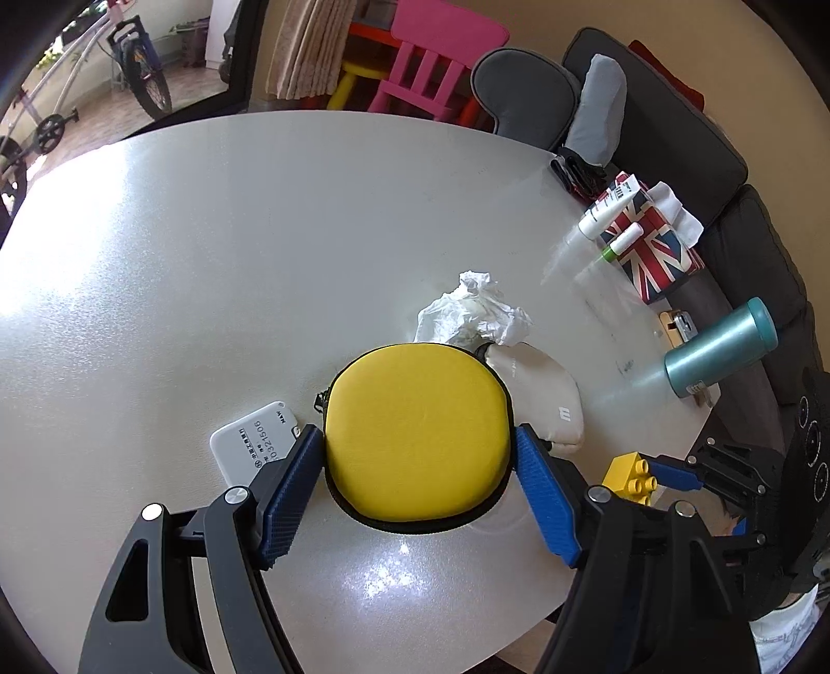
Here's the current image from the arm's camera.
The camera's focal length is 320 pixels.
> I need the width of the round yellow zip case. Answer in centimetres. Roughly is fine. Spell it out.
seven centimetres
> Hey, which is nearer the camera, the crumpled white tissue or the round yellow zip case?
the round yellow zip case
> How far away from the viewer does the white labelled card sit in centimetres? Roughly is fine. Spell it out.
thirteen centimetres
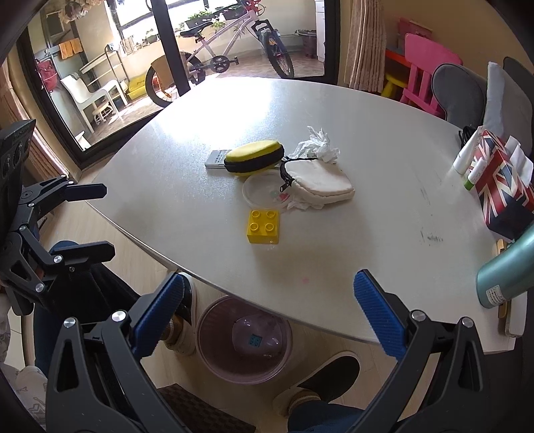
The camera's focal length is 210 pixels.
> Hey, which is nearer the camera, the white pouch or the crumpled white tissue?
the white pouch
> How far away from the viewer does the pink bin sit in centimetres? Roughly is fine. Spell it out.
fifty-three centimetres
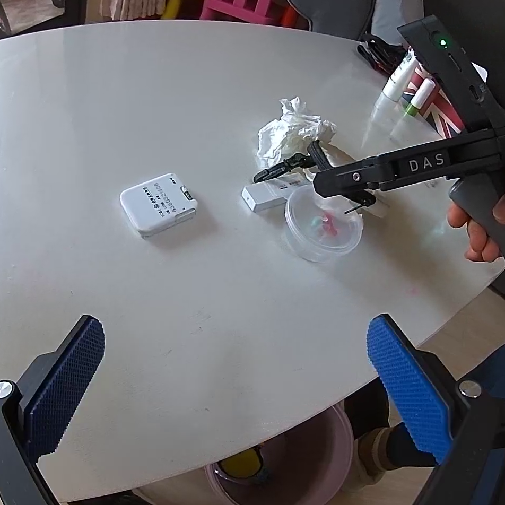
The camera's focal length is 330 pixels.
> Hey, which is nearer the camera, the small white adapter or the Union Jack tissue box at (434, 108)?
the small white adapter
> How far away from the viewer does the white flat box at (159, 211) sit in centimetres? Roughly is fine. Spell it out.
twenty-two centimetres
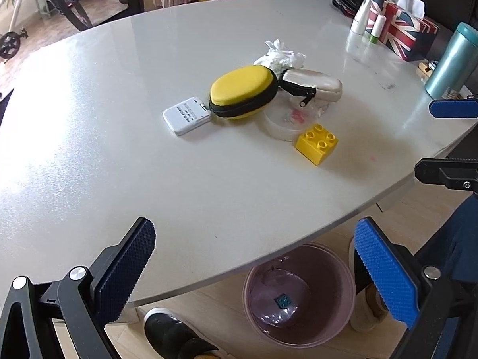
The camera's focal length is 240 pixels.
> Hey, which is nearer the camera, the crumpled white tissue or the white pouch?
the white pouch
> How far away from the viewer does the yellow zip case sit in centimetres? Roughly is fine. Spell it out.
twenty-four centimetres
